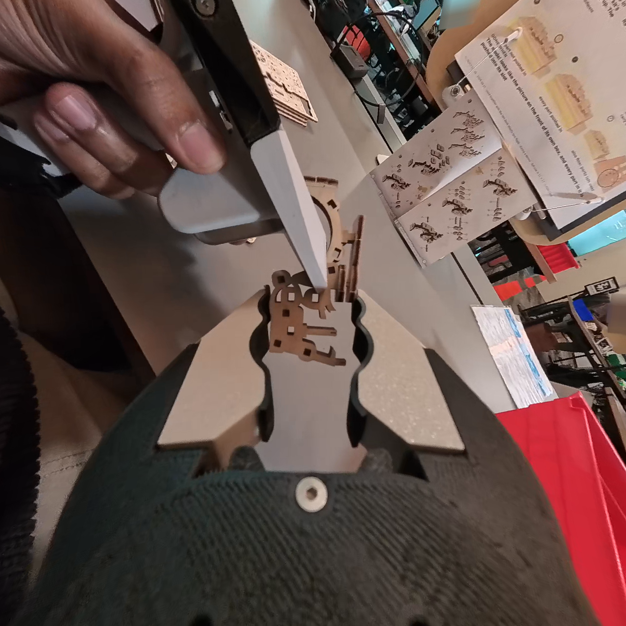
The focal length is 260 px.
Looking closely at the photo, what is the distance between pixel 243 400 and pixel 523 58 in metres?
0.531

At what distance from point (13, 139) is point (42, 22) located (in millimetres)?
52

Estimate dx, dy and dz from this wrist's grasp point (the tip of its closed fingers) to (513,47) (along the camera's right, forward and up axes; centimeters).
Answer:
(26.0, 18.8, 33.0)

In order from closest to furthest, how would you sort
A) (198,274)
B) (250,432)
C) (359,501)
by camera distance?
(359,501)
(250,432)
(198,274)

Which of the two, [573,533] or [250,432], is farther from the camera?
[573,533]

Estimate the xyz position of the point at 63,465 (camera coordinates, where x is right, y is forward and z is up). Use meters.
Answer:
(-0.143, 0.150, -0.087)

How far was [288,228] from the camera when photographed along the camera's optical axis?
0.356 ft

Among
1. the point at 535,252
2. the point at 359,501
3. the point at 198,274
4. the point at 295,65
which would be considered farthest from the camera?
the point at 535,252

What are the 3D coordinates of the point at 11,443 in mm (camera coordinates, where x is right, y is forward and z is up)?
(-140, 122, -60)

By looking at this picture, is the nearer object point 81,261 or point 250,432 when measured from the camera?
point 250,432

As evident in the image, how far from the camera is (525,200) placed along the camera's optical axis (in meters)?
0.358

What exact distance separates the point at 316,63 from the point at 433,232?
14.82 inches

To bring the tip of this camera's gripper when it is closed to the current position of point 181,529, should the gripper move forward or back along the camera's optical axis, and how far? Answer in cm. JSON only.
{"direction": "back", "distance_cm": 10.7}

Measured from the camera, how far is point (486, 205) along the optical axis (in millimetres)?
371

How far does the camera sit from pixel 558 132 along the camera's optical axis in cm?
34.8

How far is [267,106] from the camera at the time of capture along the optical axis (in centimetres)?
9.0

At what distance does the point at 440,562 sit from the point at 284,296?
0.337ft

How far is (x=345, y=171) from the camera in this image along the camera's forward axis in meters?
0.377

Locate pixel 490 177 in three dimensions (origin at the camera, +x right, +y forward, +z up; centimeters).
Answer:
(24.6, 36.4, 18.8)

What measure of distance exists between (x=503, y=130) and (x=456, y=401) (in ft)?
1.495

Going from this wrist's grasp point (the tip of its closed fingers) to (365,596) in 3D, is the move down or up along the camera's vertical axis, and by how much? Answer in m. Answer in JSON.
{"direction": "down", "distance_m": 0.056}

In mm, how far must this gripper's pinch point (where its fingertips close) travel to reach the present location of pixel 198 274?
78

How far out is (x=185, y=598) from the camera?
3.8 cm

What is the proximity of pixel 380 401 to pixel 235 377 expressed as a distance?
1.68 inches

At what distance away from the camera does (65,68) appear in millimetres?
92

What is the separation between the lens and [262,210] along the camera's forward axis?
0.361ft

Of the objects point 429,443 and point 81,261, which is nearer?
point 429,443
